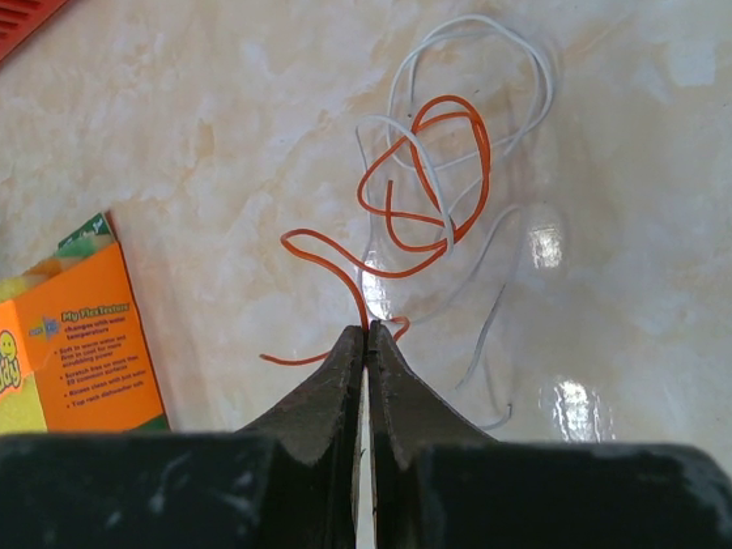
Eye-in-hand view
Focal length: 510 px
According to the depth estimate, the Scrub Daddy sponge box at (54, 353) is 27.1 cm from the camera.
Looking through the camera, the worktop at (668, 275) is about 16.5 cm away.
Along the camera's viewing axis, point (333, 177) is 23.1 cm out.
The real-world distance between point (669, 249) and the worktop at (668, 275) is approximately 0.9 cm.
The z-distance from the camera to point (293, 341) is 25.5 cm.
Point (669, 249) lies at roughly 16.4 cm from the camera.
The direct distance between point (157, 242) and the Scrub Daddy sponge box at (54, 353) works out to 7.9 cm.
